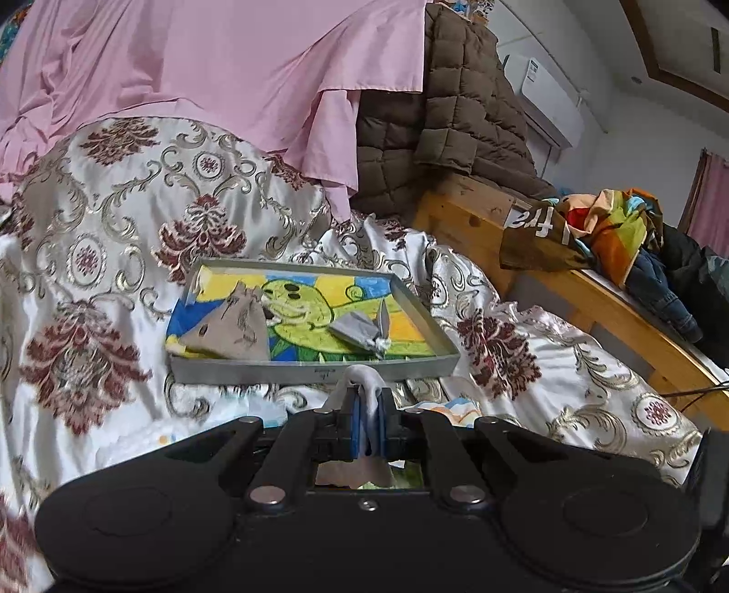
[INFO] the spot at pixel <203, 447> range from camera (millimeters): 78
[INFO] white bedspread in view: Yes
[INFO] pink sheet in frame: Yes
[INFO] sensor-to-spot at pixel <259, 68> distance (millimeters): 757
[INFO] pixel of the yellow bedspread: Not in view
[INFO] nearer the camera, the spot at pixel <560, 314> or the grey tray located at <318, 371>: grey tray located at <318, 371>
